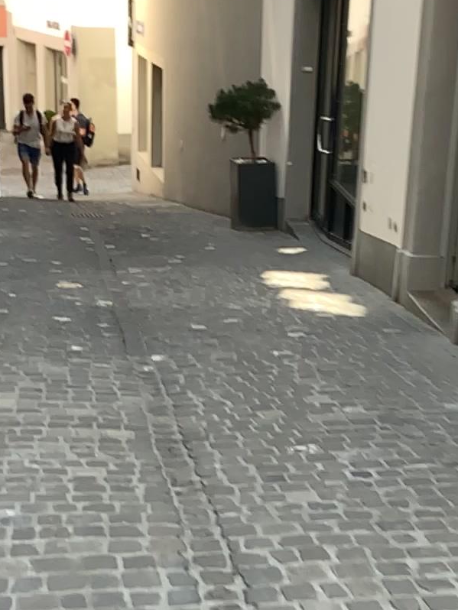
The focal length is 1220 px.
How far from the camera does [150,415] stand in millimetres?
4646

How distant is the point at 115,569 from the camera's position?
3.15 meters

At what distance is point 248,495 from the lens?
12.3 ft

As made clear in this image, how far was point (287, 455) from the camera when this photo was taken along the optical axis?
13.7ft
